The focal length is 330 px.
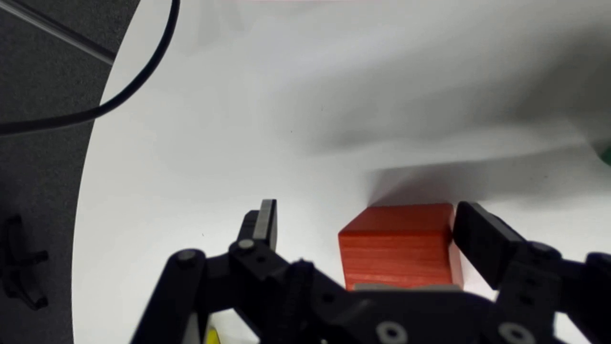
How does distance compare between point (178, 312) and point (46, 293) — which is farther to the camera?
point (46, 293)

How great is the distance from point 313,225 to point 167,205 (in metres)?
0.148

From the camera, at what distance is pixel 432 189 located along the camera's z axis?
0.609ft

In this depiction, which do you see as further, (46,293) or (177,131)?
(46,293)

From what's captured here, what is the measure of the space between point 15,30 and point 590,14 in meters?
2.500

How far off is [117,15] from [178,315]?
66.07 inches

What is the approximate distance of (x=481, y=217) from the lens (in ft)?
0.447

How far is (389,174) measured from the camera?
196 millimetres

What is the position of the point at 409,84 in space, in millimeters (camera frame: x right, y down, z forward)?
(61, -49, 183)

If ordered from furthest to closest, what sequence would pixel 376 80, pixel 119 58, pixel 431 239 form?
pixel 119 58
pixel 376 80
pixel 431 239

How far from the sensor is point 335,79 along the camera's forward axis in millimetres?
203

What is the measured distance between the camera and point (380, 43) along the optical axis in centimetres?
18.7

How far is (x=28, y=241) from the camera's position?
6.915 ft

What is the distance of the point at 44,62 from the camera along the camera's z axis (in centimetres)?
172.5

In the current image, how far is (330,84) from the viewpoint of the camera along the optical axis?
0.674 feet

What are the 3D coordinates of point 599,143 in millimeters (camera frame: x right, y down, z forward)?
(135, -13, 148)

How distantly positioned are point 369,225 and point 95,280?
14.10 inches

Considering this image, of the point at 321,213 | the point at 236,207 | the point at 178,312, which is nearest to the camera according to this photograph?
the point at 178,312

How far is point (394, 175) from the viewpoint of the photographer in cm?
19.5

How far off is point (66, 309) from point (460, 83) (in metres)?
2.538

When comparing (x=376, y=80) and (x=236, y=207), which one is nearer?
(x=376, y=80)

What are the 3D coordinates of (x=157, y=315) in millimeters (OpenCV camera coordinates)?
(-35, 36, 81)

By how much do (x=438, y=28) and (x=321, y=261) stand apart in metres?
0.160
